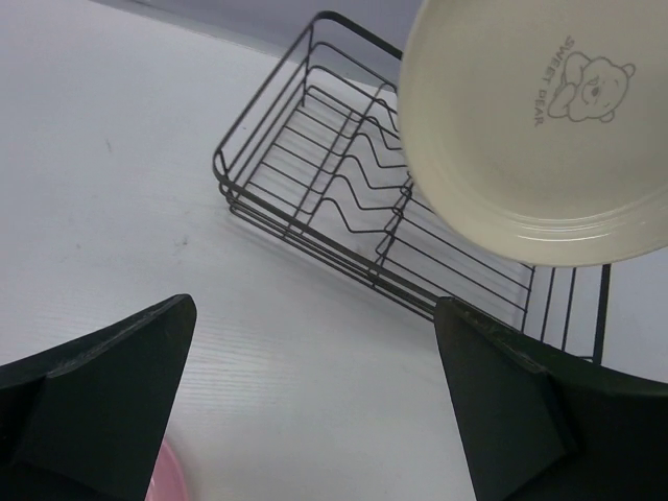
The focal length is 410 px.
Q: Suppose a half-photo thumbnail must exclude the part of the cream plate @ x=534, y=99. Which half, left or right, should it show?
A: left
Q: If you stood in front of the camera, facing it, which way, left or right, would you turn your head to look straight at the cream plate @ x=534, y=99?
A: left
Q: If an object at the centre and the pink plate @ x=168, y=484 were listed from right to left, would the pink plate @ x=168, y=484 be listed before or after the centre object?
A: after
